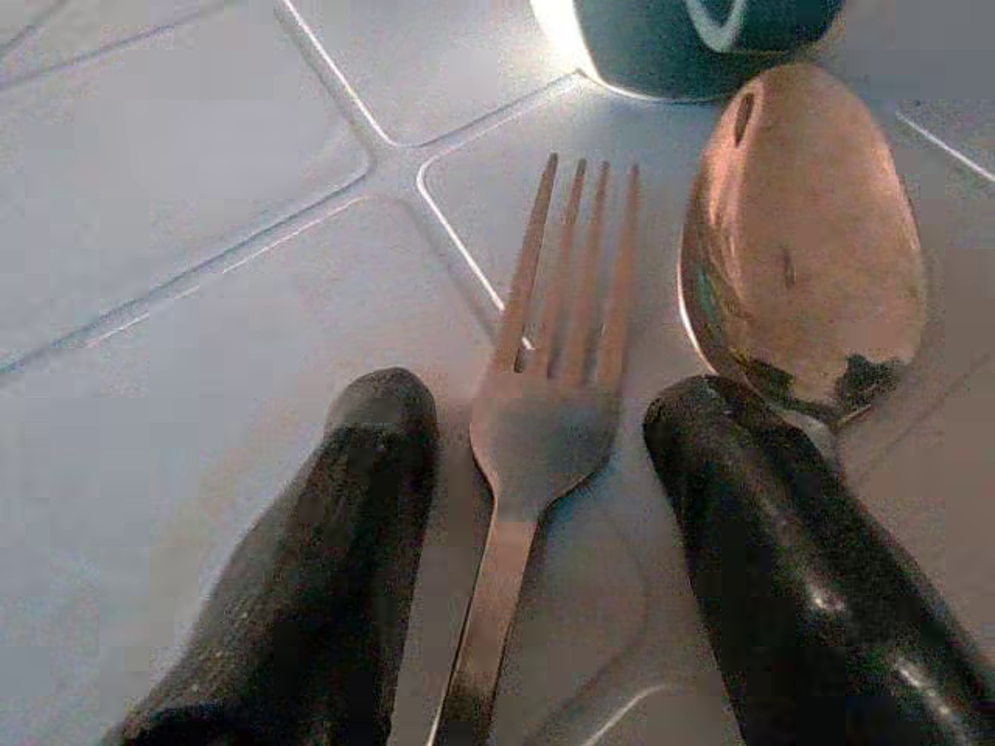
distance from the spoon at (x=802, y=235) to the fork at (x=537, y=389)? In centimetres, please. 5.1 centimetres
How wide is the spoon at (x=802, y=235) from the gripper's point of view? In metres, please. 0.045 metres
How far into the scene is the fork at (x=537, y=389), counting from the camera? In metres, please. 0.103 metres
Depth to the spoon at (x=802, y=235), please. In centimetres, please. 10.4 centimetres
